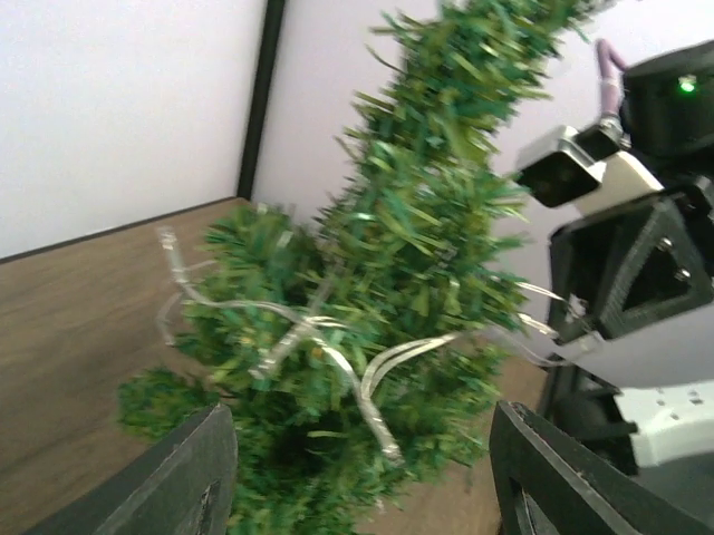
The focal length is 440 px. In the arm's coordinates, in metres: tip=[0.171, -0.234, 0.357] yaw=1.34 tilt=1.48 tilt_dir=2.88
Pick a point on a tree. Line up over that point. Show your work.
Tree: at (397, 259)
Spot straight below the gripper: below the image
Offset right in the image ~ 0.013 m
Offset up in the image ~ 0.080 m
Image right, in the arm's axes = (cos(yaw), sin(yaw)) = (cos(1.34), sin(1.34)) = (0.229, 0.973)
Image up, in the arm's axes = (-sin(yaw), cos(yaw)) = (-0.973, 0.229)
Move = offset right * image right + offset up * image up = 0.013 * (0.229, 0.973) + 0.080 * (-0.973, 0.229) = (-0.075, 0.031) m
Target = tip + move = (0.171, -0.234) + (-0.075, 0.031) = (0.096, -0.203) m
Distance to move = sqrt((-0.075)**2 + 0.031**2) = 0.081 m
Lined up before the move (within 0.02 m)? 0.081 >= 0.02, so no
